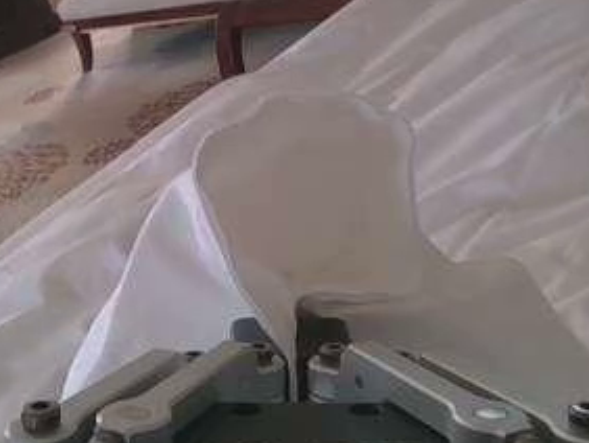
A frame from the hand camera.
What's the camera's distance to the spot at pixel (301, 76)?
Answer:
The estimated depth of the spot at pixel (301, 76) from the camera is 43.1 inches.
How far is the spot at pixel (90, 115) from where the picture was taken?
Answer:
From the lens, the spot at pixel (90, 115) is about 133.2 inches away.
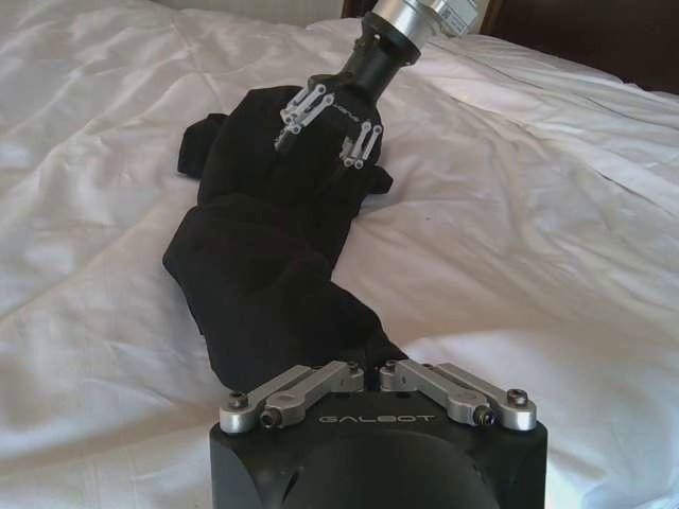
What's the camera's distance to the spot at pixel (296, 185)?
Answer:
The estimated depth of the spot at pixel (296, 185) from the camera is 17.0 inches.
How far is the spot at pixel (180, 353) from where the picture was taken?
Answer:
From the lens, the spot at pixel (180, 353) is about 9.9 inches away.
